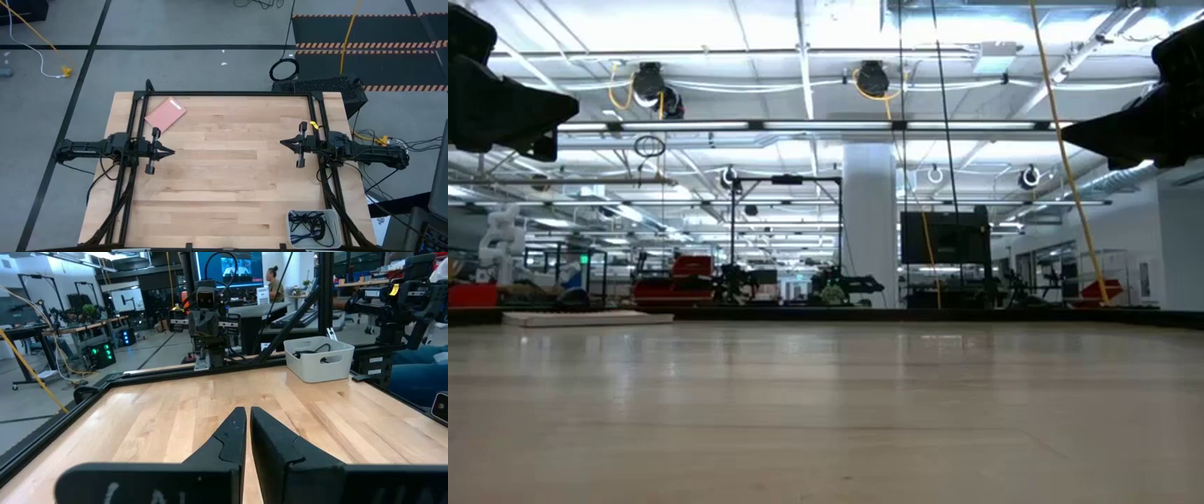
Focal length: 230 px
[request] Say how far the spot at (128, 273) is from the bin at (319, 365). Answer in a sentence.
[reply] The straight-line distance between the spot at (128, 273) and the bin at (319, 365) is 211.5 inches.
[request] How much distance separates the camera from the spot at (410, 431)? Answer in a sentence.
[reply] Along the camera's viewing axis, the spot at (410, 431) is 14.4 inches out.
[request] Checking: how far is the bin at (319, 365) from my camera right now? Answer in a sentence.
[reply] The bin at (319, 365) lies at roughly 22.3 inches from the camera.
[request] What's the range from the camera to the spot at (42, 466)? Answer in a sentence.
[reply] In this image, the depth of the spot at (42, 466) is roughly 15.7 inches.
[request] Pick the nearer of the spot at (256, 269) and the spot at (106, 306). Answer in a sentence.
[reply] Comparing the spot at (256, 269) and the spot at (106, 306), the smaller distance from the camera belongs to the spot at (256, 269).
